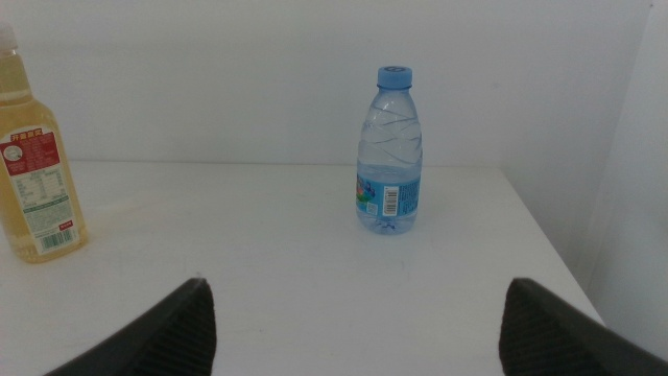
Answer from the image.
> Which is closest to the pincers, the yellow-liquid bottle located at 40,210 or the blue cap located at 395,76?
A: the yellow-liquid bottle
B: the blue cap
B
